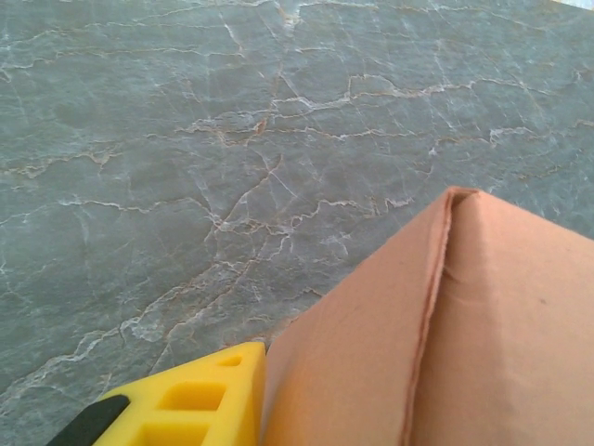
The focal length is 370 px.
Find the distance between the paper box at x=436, y=343 and the camera.
A) 3 centimetres
B) 5 centimetres

B)

Find the distance between the spot at x=156, y=184 and the camera.
A) 4 centimetres
B) 15 centimetres
C) 8 centimetres
D) 2 centimetres

B)

Find the distance between the spot at x=30, y=27 and the camera.
A) 16 centimetres
B) 34 centimetres
C) 72 centimetres
D) 7 centimetres

A)

Find the distance between the spot at x=257, y=213 and the camera.
A) 8 centimetres
B) 15 centimetres

B)

Find the distance between the spot at x=280, y=45 and the camera.
A) 20 centimetres
B) 32 centimetres

A)

Find the distance between the spot at x=205, y=203 and the camera.
A) 22 centimetres
B) 15 centimetres

B)

Which object has the greater depth, the spot at x=69, y=188 or the spot at x=469, y=39?
A) the spot at x=69, y=188
B) the spot at x=469, y=39

B)

Now find how far the paper box at x=436, y=343 is from the spot at x=257, y=213.
A) 11 centimetres
B) 24 centimetres
C) 16 centimetres
D) 35 centimetres

A)

